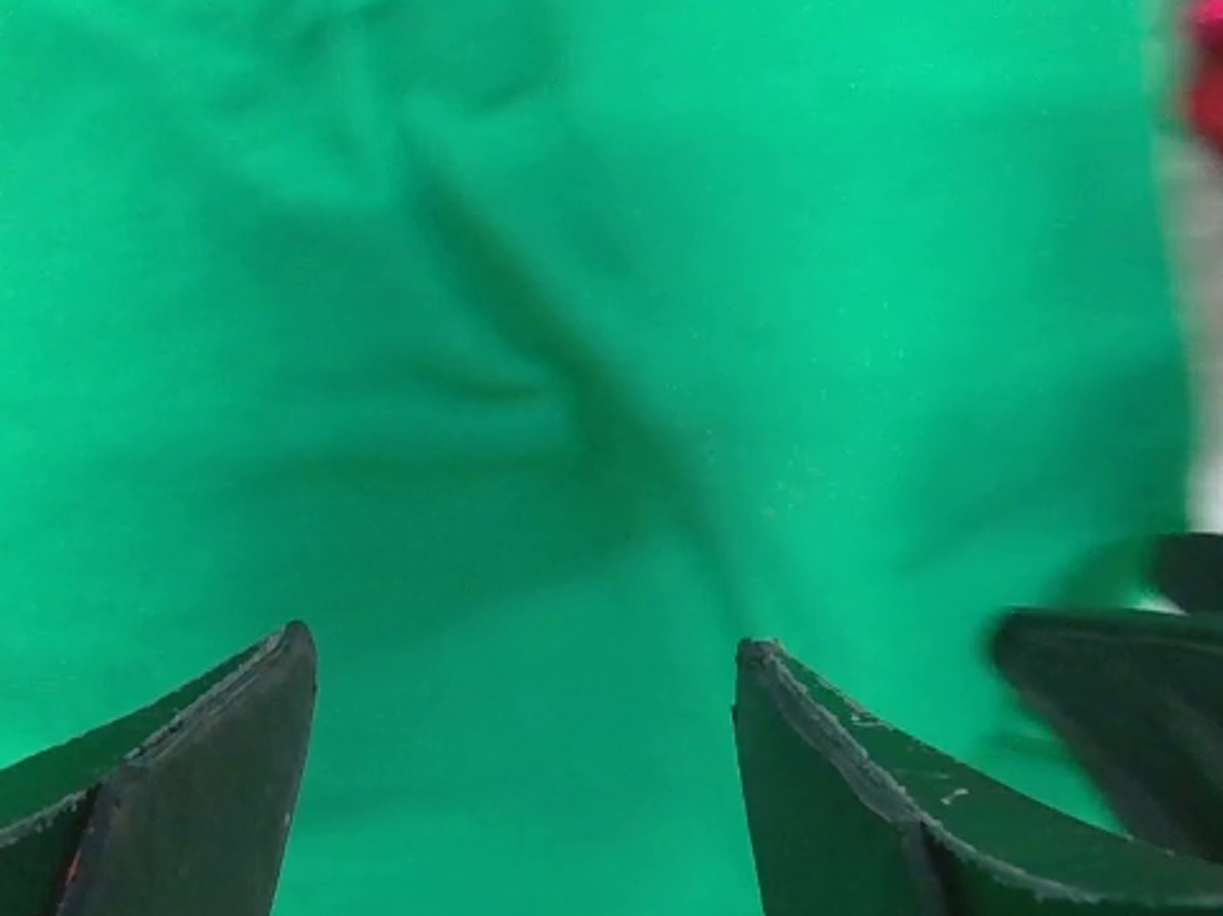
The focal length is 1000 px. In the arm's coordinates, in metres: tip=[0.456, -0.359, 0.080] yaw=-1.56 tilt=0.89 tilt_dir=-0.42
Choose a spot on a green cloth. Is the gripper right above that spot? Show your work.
Green cloth: pixel (555, 309)
Where the gripper would land: (402, 599)
Error right in the picture ≈ 0.033 m
Error up in the picture ≈ 0.060 m
Picture right, in the arm's axes = (cos(yaw), sin(yaw)) = (cos(-1.56), sin(-1.56)) = (0.011, -1.000)
Picture up, in the arm's axes = (-sin(yaw), cos(yaw)) = (1.000, 0.011)
Move = error right × picture right + error up × picture up = 0.033 × (0.011, -1.000) + 0.060 × (1.000, 0.011) = (0.060, -0.032) m
New position = tip + move = (0.456, -0.359) + (0.060, -0.032) = (0.516, -0.391) m
Length of the move = √(0.060² + (-0.032)²) = 0.068 m
Lined up (within 0.02 m)? 0.068 ≥ 0.02, so no
